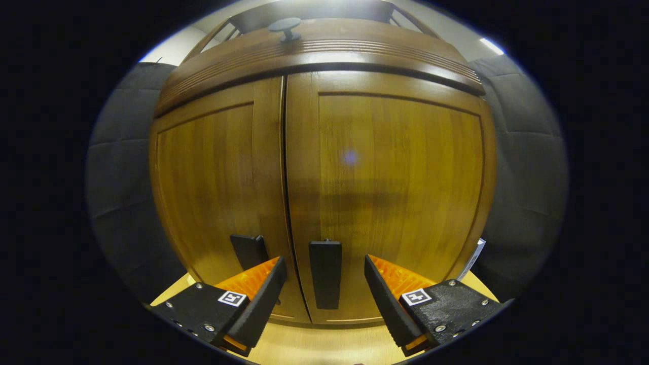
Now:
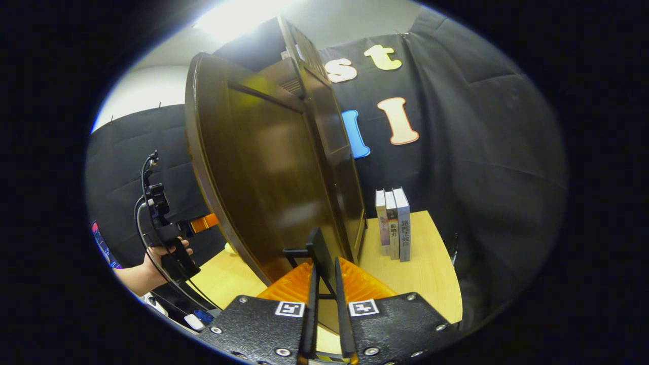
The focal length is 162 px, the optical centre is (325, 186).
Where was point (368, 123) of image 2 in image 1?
hidden
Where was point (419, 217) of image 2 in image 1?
hidden
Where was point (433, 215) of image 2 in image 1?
hidden
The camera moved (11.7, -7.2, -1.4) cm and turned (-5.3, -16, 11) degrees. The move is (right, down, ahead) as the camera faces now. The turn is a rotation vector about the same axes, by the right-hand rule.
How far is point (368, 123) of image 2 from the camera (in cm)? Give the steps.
In image 1: hidden, so can't triangulate
Depth by eye ≈ 76.3 cm
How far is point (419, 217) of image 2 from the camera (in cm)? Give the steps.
In image 1: hidden, so can't triangulate
Depth by eye ≈ 60.5 cm
